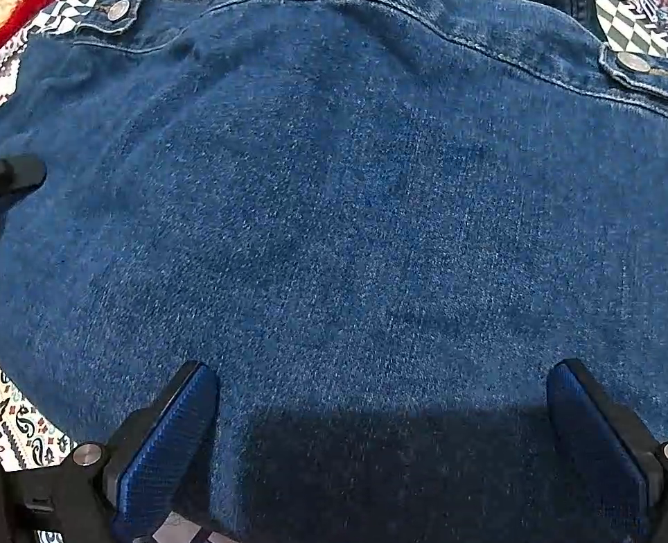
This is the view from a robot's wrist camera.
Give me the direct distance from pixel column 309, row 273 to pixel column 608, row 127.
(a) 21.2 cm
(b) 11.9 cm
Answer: (b)
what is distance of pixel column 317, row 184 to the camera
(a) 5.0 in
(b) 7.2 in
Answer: (a)
